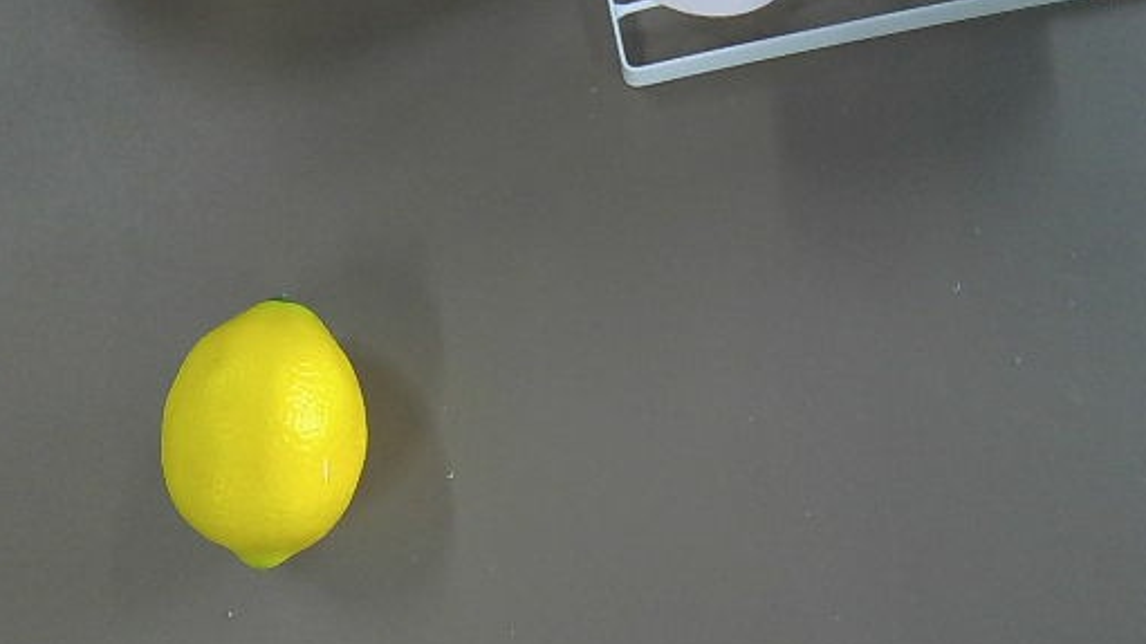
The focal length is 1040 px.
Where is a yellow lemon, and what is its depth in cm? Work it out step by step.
Location: (265, 422)
Endpoints: (204, 337), (323, 535)
Apparent size = sqrt((323 - 204)^2 + (535 - 337)^2) = 231 px
True size ≈ 7.8 cm
Depth = focal length * true size / apparent size = 1040 * 7.8 / 231 = 35.1 cm
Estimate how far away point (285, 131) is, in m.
0.413
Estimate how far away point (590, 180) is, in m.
0.401
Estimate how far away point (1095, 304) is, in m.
0.381
